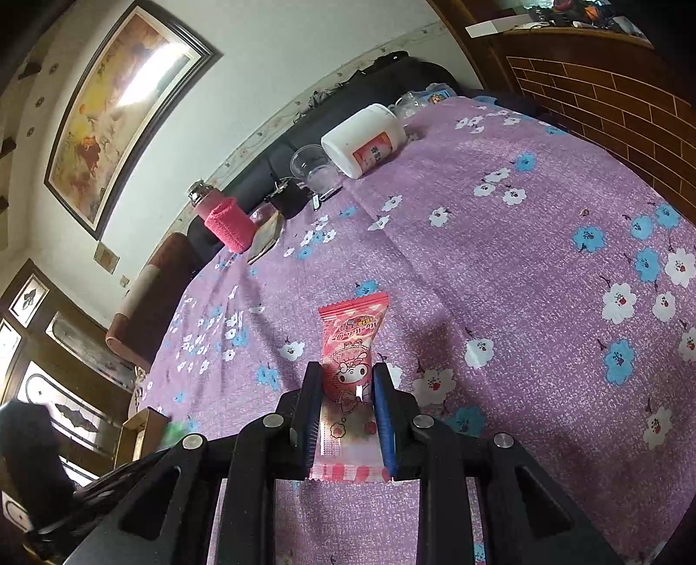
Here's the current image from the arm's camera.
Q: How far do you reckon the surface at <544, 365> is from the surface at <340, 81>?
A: Just about 161.4 cm.
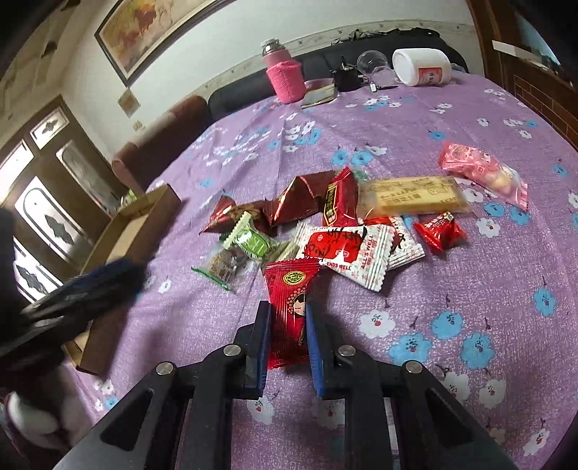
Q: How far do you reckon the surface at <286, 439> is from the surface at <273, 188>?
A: Just about 22.7 cm.
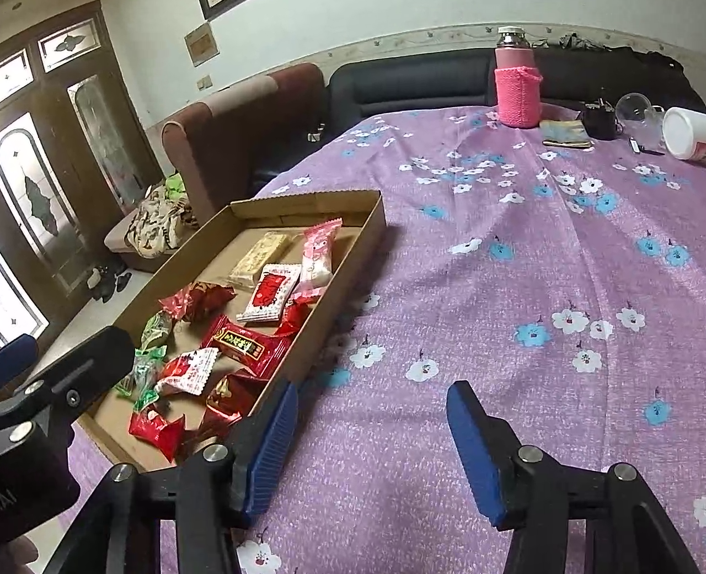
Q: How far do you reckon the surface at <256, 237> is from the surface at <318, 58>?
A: Just about 180.3 cm.
